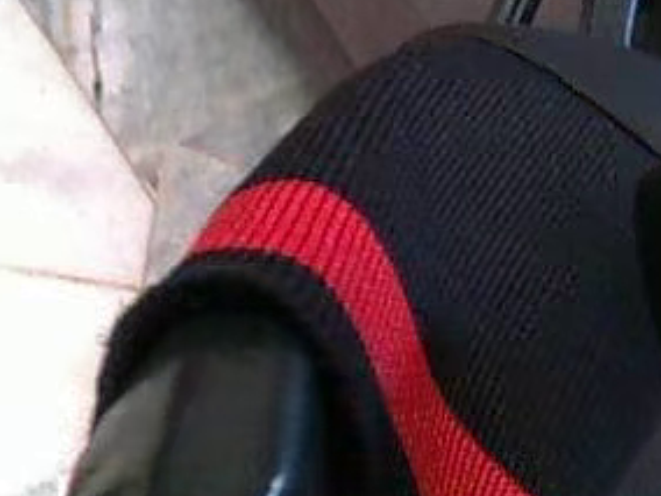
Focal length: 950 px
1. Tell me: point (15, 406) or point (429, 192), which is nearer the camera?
point (429, 192)
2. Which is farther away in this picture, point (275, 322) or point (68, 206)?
point (68, 206)
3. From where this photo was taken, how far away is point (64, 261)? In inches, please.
35.2 inches
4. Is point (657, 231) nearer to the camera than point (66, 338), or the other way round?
point (657, 231)
